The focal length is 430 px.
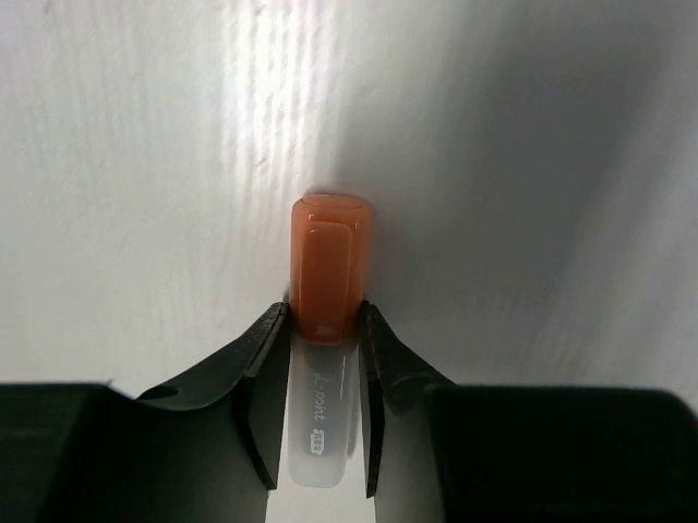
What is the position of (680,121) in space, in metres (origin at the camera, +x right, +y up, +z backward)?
(0.090, 0.038, -0.112)

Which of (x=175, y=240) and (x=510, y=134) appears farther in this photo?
(x=175, y=240)

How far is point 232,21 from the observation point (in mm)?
114

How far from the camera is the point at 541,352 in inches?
5.84

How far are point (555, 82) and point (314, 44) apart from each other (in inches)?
2.54

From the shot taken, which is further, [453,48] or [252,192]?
[252,192]

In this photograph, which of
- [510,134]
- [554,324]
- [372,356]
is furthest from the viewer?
[554,324]

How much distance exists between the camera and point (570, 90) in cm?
11.2

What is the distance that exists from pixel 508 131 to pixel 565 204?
2.8 centimetres

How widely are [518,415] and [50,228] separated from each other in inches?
6.51

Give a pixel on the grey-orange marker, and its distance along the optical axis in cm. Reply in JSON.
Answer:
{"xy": [331, 267], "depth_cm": 12.5}

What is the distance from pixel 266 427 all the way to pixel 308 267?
4.7 cm

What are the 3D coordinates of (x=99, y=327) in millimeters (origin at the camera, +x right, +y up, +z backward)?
(-94, -24, -166)

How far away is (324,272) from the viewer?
12.6 centimetres

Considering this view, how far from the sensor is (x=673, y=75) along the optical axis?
10.8cm

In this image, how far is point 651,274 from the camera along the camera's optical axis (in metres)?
0.132

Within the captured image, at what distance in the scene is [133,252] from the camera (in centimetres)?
14.9

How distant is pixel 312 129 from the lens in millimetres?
124
